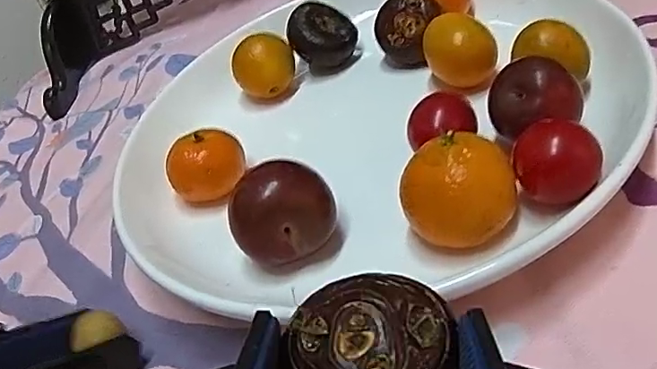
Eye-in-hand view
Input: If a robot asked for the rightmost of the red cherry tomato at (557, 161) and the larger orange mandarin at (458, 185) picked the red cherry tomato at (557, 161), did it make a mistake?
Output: no
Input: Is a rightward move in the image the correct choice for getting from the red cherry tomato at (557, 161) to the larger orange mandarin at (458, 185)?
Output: no
